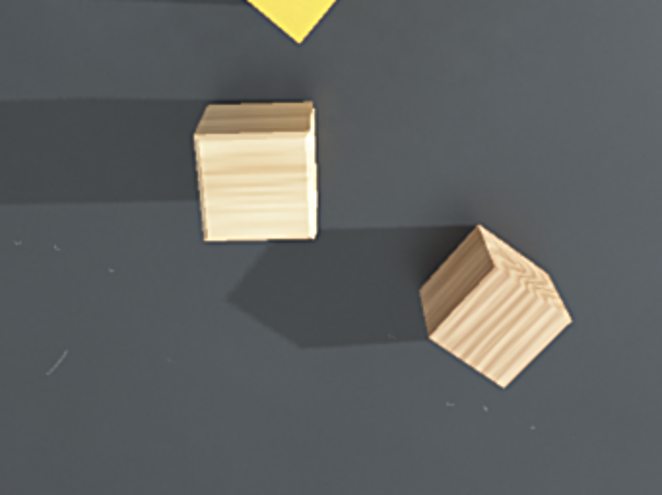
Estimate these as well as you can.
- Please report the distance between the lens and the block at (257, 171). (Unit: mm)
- 225 mm
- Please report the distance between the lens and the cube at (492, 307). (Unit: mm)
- 245 mm
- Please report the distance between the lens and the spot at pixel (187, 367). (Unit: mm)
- 288 mm
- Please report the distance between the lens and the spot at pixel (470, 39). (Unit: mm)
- 241 mm
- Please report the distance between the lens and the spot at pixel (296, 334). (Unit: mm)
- 282 mm
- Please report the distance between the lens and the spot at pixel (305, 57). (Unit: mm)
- 243 mm
